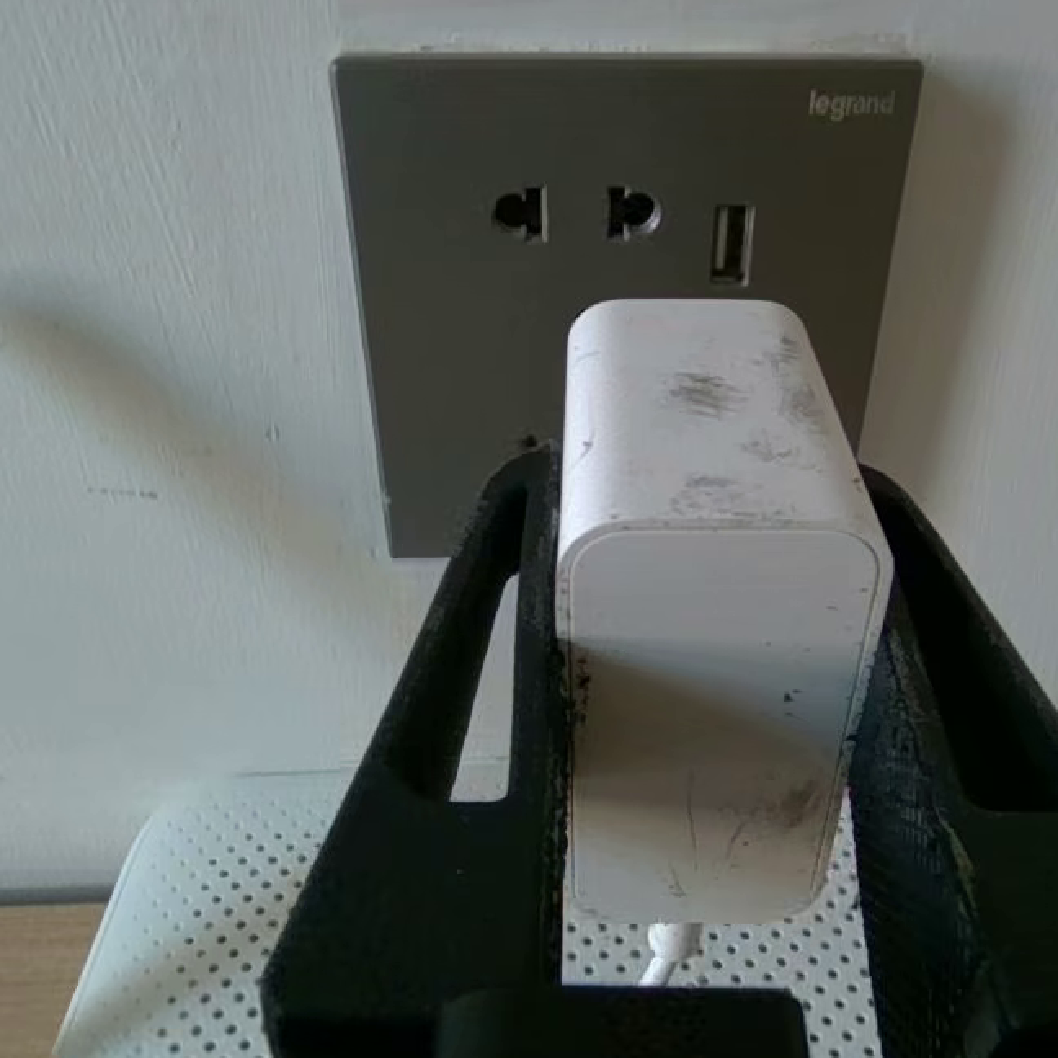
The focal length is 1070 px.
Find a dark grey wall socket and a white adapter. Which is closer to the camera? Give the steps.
Dark grey wall socket: pixel (627, 260), depth ≈ 17.1 cm
White adapter: pixel (720, 619), depth ≈ 9.5 cm
Depths: 9.5 < 17.1
Closer: white adapter
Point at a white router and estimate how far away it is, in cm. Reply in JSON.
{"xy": [211, 913], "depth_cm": 21.6}
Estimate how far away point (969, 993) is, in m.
0.069
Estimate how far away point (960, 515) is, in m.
0.211
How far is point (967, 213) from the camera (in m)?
0.178
